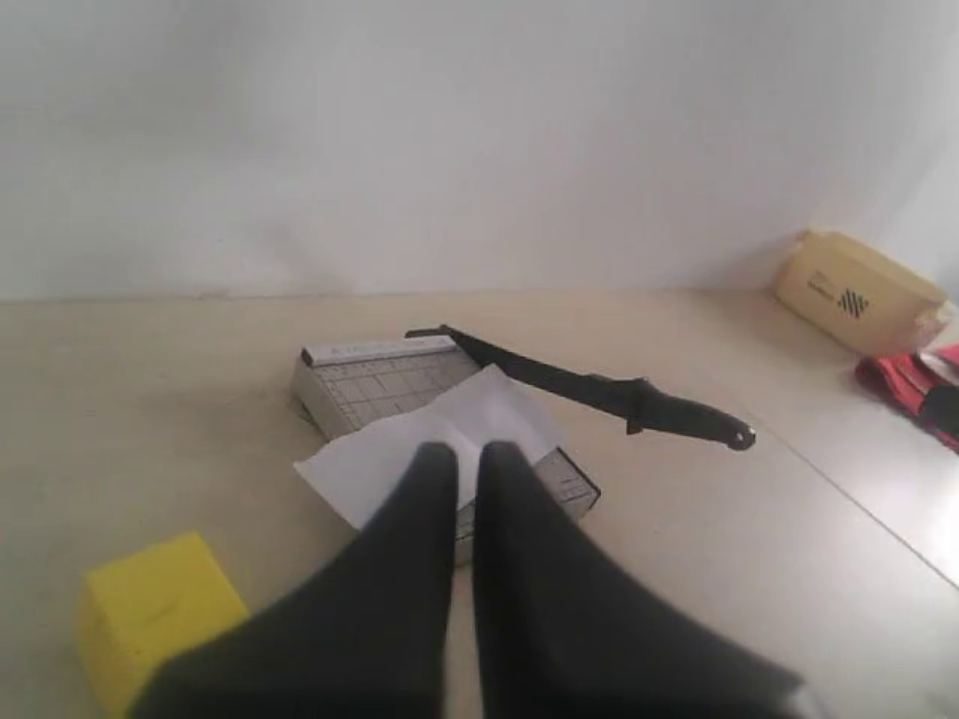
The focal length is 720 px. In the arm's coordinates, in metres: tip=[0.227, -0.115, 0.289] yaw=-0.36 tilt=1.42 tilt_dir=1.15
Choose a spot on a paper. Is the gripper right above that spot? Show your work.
Paper: pixel (361, 465)
Going straight down, the gripper lands: below the picture
Offset right in the picture ~ 0.028 m
Offset up in the picture ~ 0.326 m
Picture right, in the arm's axes = (cos(yaw), sin(yaw)) = (cos(-0.36), sin(-0.36)) = (0.936, -0.352)
Picture up, in the arm's axes = (-sin(yaw), cos(yaw)) = (0.352, 0.936)
Move = offset right * picture right + offset up * picture up = 0.028 * (0.936, -0.352) + 0.326 * (0.352, 0.936) = (0.141, 0.295) m
Goal = tip + move = (0.227, -0.115) + (0.141, 0.295) = (0.368, 0.180) m
Length of the move = sqrt(0.141**2 + 0.295**2) = 0.327 m
Lined up (within 0.02 m)? 0.327 >= 0.02, so no
